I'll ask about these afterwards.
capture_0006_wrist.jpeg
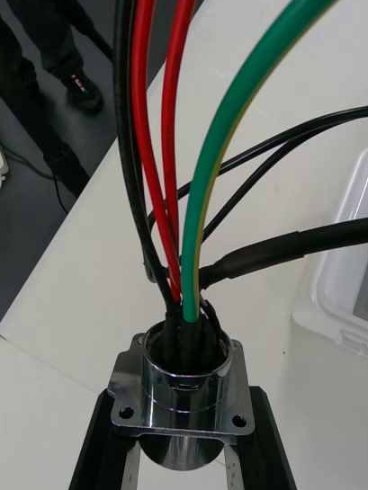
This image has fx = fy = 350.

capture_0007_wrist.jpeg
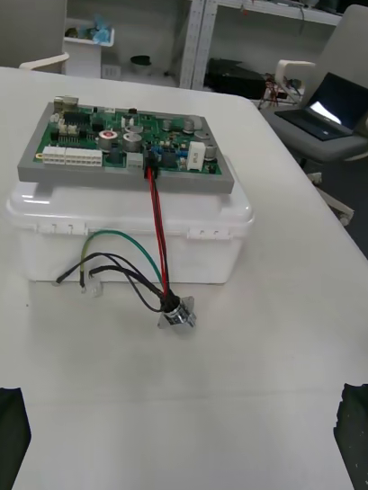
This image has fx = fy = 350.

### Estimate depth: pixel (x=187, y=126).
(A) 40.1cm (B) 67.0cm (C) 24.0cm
A

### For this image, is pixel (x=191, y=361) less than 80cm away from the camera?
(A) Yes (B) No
A

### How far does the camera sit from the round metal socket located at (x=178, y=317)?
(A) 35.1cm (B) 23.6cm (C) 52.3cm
A

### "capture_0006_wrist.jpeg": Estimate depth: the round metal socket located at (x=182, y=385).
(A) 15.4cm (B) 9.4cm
B

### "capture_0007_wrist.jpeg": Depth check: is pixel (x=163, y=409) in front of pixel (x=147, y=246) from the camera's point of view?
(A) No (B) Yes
B

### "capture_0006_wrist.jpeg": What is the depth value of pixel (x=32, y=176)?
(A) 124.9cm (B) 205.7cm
A

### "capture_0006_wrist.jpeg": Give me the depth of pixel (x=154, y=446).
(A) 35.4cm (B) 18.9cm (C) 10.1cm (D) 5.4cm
C

